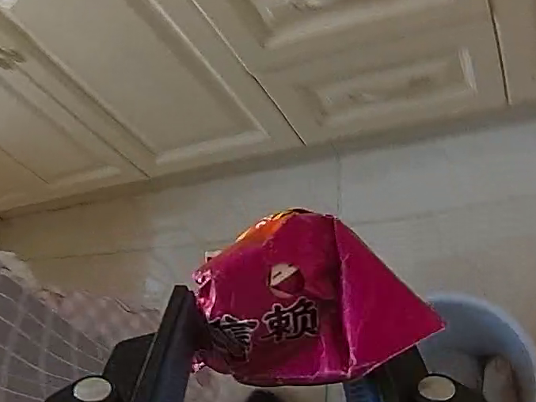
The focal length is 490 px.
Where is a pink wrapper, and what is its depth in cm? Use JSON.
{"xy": [298, 303], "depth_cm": 10.0}
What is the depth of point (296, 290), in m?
0.102
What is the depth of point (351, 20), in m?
0.697
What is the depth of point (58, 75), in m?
0.874
